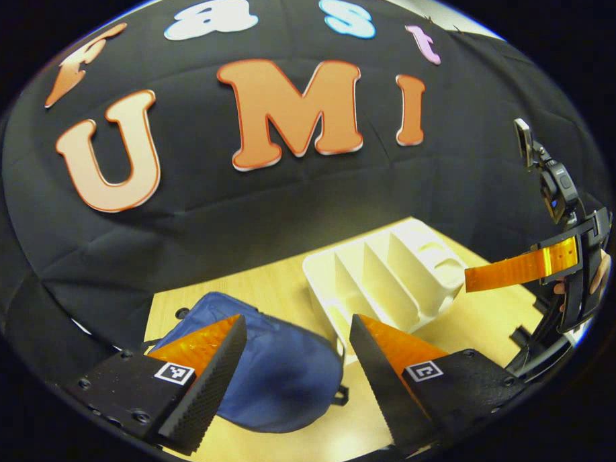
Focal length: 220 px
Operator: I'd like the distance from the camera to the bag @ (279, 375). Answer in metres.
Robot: The camera is 0.303 metres from the bag @ (279, 375).
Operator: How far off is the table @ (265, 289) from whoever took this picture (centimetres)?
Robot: It's roughly 57.2 centimetres from the lens.
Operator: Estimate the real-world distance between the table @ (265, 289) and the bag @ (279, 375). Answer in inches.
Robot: That's roughly 11.8 inches.
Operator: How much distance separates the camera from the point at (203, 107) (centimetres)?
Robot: Around 33.9 centimetres.
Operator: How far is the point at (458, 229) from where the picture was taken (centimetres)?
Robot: Looks like 92.1 centimetres.
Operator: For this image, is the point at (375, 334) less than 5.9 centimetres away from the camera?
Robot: no
